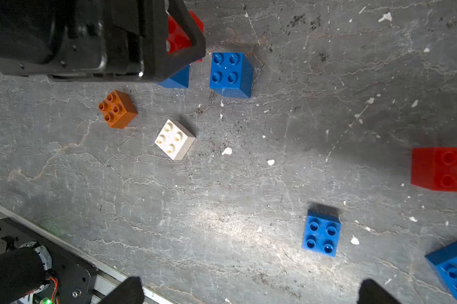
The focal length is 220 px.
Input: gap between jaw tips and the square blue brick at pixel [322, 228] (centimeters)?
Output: 13.2
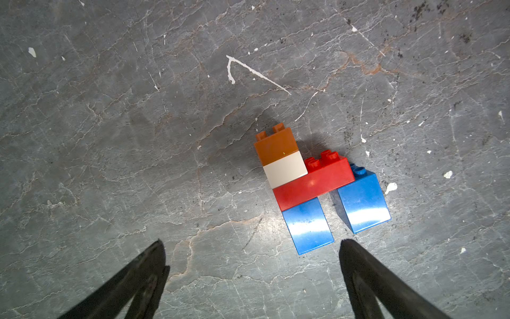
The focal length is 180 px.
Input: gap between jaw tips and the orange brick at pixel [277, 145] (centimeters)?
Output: 7.4
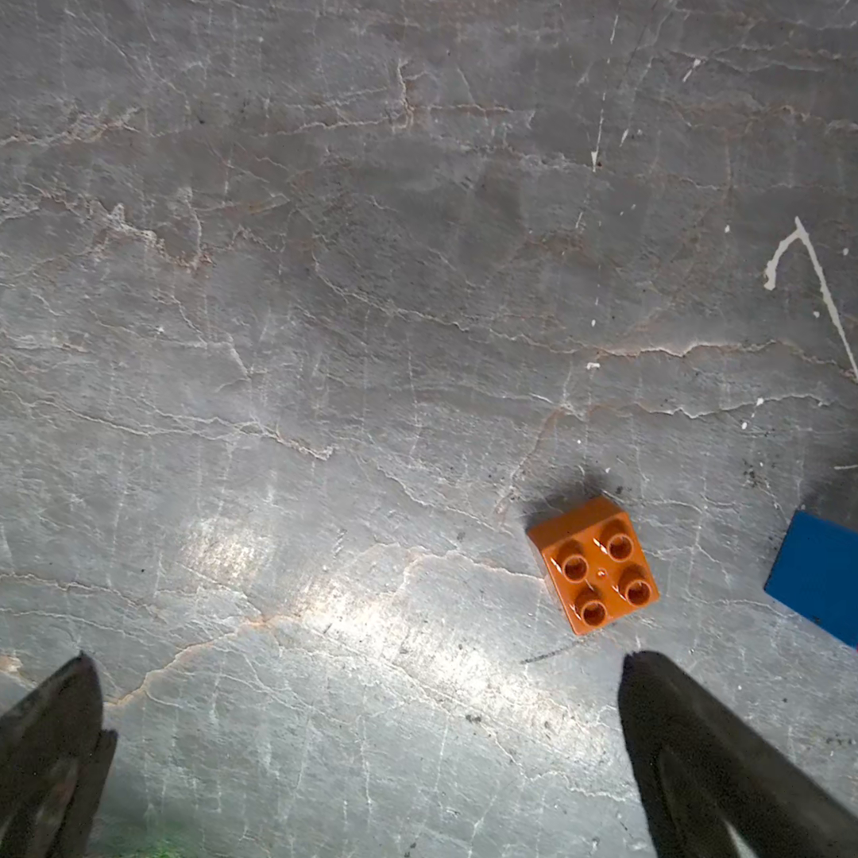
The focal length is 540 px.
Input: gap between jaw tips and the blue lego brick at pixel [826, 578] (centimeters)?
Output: 17.4
